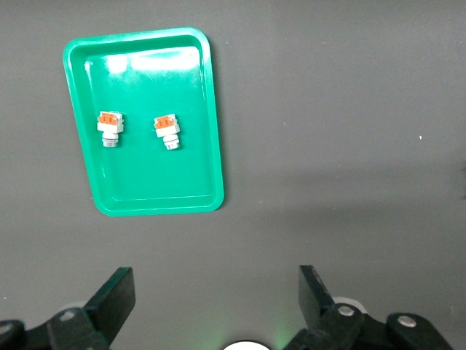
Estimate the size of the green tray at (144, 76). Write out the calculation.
True size ≈ 33.2 cm
Opposite edges: (134, 33), (152, 214)
Size in the image = √((152 - 134)² + (214 - 33)²) = 182 px
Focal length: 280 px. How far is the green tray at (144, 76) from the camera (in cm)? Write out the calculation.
Distance = focal length · true size / size in the image = 280 · 33.2 / 182 = 51.1 cm
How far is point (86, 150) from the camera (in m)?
0.539
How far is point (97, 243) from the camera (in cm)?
62.2
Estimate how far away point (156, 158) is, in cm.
56.0
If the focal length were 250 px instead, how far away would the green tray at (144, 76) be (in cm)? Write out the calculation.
Distance = focal length · true size / size in the image = 250 · 33.2 / 182 = 45.6 cm
